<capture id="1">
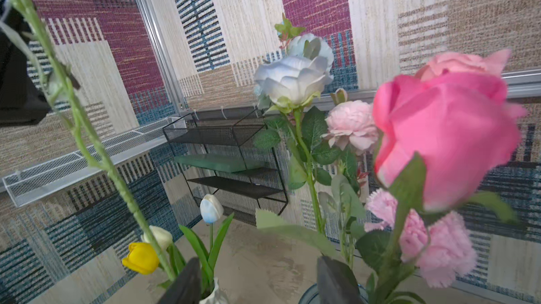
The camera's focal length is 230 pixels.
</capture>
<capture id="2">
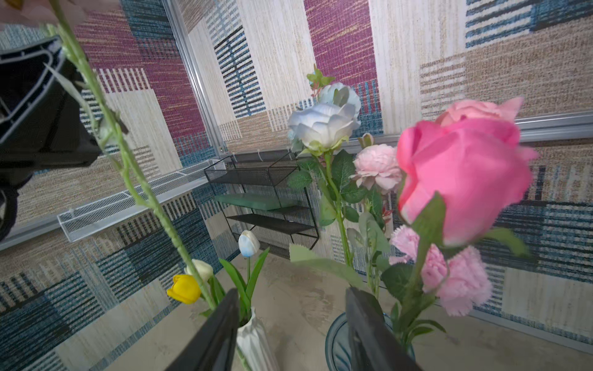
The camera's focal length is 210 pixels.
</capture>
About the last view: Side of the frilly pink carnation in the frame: right.
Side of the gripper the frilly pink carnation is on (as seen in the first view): right
